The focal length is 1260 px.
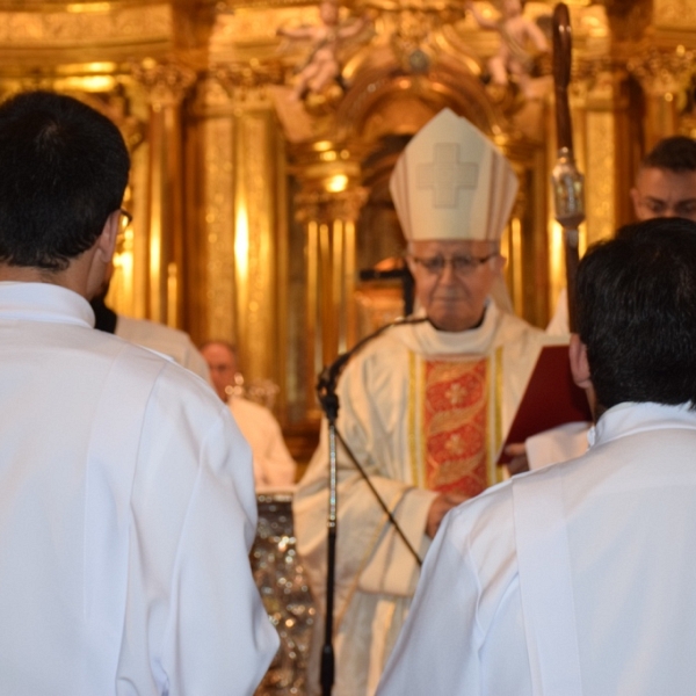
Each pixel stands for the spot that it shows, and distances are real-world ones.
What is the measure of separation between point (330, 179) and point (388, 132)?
1.96ft

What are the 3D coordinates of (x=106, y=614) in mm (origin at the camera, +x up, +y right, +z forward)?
(-417, -379, 1977)

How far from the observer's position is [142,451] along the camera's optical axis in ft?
6.55

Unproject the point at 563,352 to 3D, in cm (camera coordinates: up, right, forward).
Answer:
(-1, 61, 358)

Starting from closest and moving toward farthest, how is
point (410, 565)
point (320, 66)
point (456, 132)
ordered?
point (410, 565) → point (456, 132) → point (320, 66)

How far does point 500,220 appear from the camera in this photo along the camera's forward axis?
4586 millimetres

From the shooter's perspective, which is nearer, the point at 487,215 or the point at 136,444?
the point at 136,444

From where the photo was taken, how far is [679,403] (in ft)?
6.34

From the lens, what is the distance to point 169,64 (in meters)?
9.67

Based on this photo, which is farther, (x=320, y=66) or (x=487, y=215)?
(x=320, y=66)

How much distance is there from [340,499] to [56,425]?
209 cm

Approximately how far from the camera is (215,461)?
6.69 ft

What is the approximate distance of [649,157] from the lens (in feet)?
14.2

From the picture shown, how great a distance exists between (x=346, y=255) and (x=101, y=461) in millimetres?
7738

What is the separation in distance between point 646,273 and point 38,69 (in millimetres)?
8876

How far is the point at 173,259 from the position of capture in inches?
382

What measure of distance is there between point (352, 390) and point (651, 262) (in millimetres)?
2380

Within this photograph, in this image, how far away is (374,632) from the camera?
4.03m

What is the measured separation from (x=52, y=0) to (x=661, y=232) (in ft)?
28.9

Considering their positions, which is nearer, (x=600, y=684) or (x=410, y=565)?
(x=600, y=684)

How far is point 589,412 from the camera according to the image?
12.5 feet

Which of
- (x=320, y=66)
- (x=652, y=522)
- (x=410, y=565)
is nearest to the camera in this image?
(x=652, y=522)

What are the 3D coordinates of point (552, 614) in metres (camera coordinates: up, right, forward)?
(-0.39, 0.30, 1.86)
